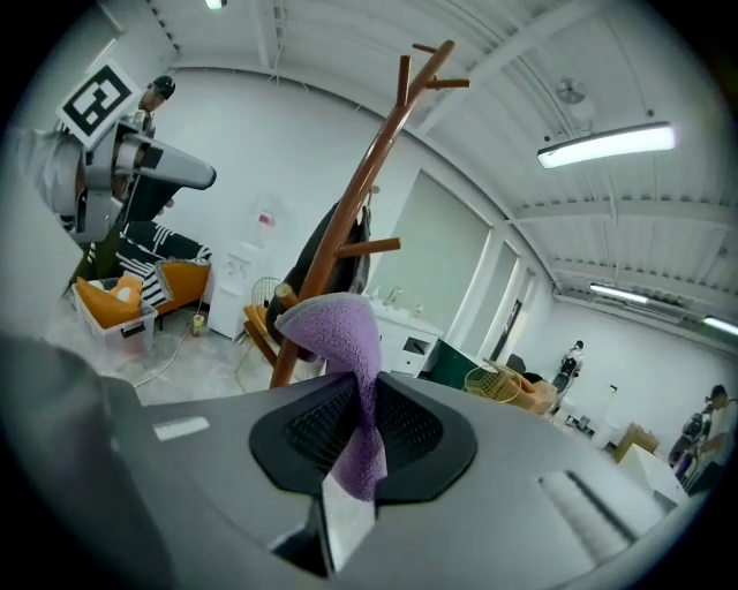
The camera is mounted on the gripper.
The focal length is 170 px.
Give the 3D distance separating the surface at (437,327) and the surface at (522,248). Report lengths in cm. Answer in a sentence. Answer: Taking depth into account, the surface at (437,327) and the surface at (522,248) are 219.5 cm apart.
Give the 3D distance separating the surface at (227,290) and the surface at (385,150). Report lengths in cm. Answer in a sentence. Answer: Taking depth into account, the surface at (227,290) and the surface at (385,150) are 155.2 cm apart.
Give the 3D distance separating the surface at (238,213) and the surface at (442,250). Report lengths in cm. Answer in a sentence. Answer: Taking depth into account, the surface at (238,213) and the surface at (442,250) are 225.9 cm apart.
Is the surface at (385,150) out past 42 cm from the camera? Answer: Nope.
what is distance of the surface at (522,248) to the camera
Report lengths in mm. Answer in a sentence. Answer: Measured from the camera, the surface at (522,248) is 2460 mm away.
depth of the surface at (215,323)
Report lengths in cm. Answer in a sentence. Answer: The range from the camera to the surface at (215,323) is 120.1 cm.
